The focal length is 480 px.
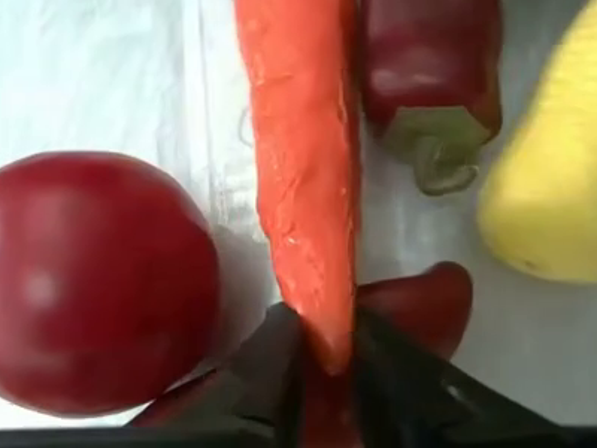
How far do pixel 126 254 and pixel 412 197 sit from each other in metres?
0.087

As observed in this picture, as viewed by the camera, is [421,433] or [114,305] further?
[114,305]

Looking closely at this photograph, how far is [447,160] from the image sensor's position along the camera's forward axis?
0.421 feet

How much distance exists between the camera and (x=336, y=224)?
0.317ft

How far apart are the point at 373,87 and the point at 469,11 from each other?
30mm

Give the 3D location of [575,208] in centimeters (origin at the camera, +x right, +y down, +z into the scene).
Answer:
(5.9, -0.3, 10.5)

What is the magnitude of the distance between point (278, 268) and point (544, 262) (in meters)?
0.062

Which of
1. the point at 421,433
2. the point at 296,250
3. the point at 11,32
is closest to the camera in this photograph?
the point at 421,433

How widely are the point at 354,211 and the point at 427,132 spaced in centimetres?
3.6

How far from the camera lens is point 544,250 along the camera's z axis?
0.364ft

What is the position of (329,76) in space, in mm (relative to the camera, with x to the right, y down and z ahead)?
(6, -30, 102)

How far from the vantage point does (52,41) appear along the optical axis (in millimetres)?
187

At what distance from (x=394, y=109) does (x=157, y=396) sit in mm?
90

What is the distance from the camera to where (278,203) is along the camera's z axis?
9.9cm

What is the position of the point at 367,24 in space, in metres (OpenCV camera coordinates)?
(0.017, -0.048, 0.119)

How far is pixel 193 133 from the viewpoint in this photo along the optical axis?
0.167m

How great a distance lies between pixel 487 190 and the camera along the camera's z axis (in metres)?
0.114

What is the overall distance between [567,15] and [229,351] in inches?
5.87

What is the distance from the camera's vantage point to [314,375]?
93 millimetres

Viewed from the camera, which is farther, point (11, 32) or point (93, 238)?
point (11, 32)

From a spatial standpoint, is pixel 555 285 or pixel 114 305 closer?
pixel 114 305

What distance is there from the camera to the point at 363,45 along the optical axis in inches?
4.66

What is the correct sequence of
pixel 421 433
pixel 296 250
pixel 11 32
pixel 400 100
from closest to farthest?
1. pixel 421 433
2. pixel 296 250
3. pixel 400 100
4. pixel 11 32
